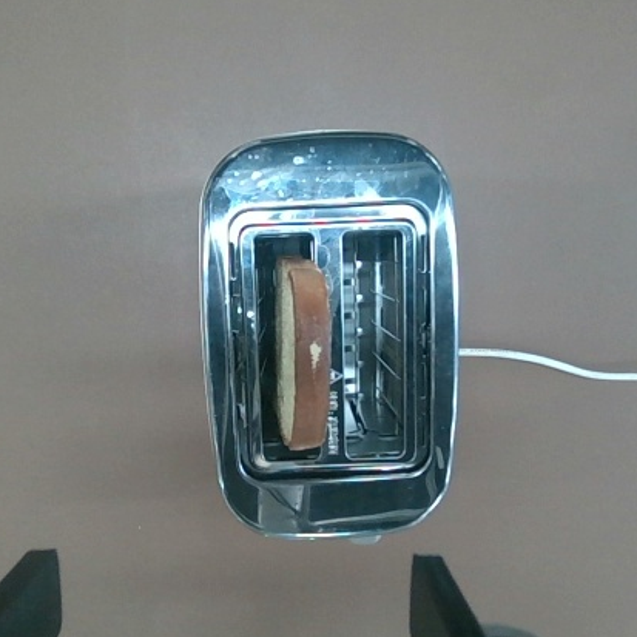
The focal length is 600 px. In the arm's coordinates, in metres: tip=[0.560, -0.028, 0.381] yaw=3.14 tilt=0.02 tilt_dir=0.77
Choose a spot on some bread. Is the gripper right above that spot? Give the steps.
Bread: pixel (303, 321)
Spot straight below the gripper: (266, 400)
Gap right in the picture ≈ 0.021 m
Gap up in the picture ≈ 0.055 m
Picture right, in the arm's axes = (cos(yaw), sin(yaw)) = (cos(3.14), sin(3.14)) = (-1.000, 0.002)
Picture up, in the arm's axes = (-sin(yaw), cos(yaw)) = (-0.002, -1.000)
Move = gap right × picture right + gap up × picture up = 0.021 × (-1.000, 0.002) + 0.055 × (-0.002, -1.000) = (-0.021, -0.055) m
Target = tip + move = (0.560, -0.028) + (-0.021, -0.055) = (0.539, -0.083) m
Distance to move = √((-0.021)² + (-0.055)²) = 0.059 m
Lined up (within 0.02 m)? 0.059 ≥ 0.02, so no
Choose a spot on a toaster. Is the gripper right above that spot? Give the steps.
Toaster: pixel (355, 202)
Spot straight below the gripper: (266, 400)
Gap right in the picture ≈ 0.054 m
Gap up in the picture ≈ 0.120 m
Picture right, in the arm's axes = (cos(yaw), sin(yaw)) = (cos(3.14), sin(3.14)) = (-1.000, 0.002)
Picture up, in the arm's axes = (-sin(yaw), cos(yaw)) = (-0.002, -1.000)
Move = gap right × picture right + gap up × picture up = 0.054 × (-1.000, 0.002) + 0.120 × (-0.002, -1.000) = (-0.054, -0.120) m
Target = tip + move = (0.560, -0.028) + (-0.054, -0.120) = (0.506, -0.148) m
Distance to move = √((-0.054)² + (-0.120)²) = 0.132 m
Lined up (within 0.02 m)? 0.132 ≥ 0.02, so no
